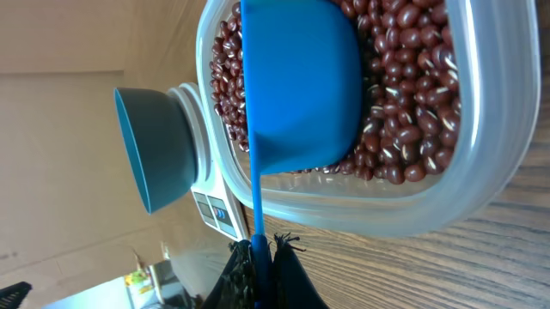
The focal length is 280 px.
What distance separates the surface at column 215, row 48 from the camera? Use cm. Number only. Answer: 16
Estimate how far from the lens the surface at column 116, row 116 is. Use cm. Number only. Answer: 107
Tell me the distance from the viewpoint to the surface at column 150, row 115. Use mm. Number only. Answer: 303
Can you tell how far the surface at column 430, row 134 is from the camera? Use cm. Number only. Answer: 9
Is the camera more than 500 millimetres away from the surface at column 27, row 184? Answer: yes
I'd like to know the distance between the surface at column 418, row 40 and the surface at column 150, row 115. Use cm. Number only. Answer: 28
